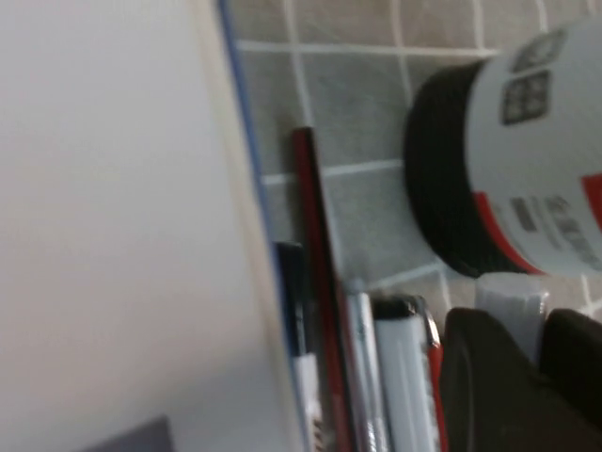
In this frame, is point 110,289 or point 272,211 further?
point 272,211

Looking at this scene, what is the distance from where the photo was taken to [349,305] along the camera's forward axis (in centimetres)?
17.3

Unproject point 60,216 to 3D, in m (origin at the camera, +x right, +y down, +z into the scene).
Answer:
(-0.034, -0.003, 0.083)

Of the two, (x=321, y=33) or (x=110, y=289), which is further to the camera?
(x=321, y=33)

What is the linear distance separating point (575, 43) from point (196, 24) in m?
0.11

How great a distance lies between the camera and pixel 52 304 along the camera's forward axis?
8.2cm

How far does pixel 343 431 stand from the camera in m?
0.17

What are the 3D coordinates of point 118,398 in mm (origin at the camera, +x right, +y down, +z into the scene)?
(-26, 25, 85)

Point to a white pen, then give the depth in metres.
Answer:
(511,295), 0.111 metres

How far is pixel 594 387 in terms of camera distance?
0.10m

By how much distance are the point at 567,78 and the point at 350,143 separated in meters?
0.07

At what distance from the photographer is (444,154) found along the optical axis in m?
0.19

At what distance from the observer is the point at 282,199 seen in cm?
17.0

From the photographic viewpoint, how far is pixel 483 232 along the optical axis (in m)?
0.18

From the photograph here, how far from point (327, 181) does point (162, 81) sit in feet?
0.30

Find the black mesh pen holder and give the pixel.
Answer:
[507, 170]

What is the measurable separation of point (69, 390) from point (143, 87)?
0.157 feet

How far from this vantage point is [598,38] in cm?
15.1
